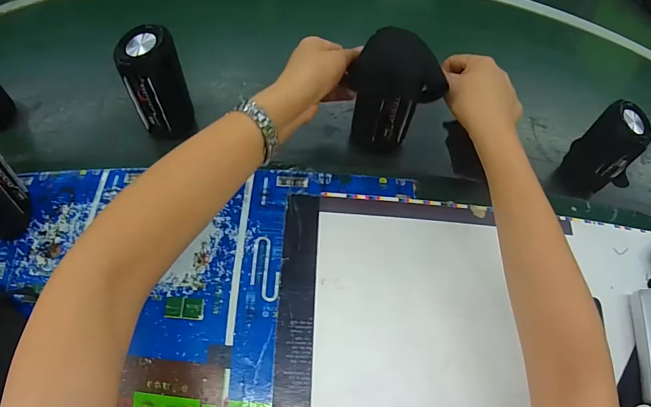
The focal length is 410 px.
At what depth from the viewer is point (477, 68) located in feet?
1.131

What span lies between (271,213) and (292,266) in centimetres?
6.3

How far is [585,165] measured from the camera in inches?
17.58

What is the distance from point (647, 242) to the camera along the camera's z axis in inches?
17.22

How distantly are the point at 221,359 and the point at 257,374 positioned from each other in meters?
0.035

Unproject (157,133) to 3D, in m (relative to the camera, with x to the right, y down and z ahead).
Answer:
(-0.200, -0.090, 0.461)

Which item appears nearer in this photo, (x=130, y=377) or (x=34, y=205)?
(x=130, y=377)

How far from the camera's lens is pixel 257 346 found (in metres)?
0.350

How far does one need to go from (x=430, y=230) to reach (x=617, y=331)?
0.266 m

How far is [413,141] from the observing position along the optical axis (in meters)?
0.487

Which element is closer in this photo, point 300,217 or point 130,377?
point 130,377

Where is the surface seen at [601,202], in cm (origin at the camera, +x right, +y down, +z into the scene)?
(37.0, -1.7, 46.4)

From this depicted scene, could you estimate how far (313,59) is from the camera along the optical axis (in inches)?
14.25

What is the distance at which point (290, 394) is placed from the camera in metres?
0.329

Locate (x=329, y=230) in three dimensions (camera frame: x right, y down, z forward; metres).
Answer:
(0.004, 0.027, 0.412)

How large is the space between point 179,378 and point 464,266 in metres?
0.301

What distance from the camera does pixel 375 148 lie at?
48.5cm

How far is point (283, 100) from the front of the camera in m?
0.338

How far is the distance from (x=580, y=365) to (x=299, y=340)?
0.240 m

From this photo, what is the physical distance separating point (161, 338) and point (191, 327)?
31 millimetres

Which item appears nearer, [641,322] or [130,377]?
[130,377]
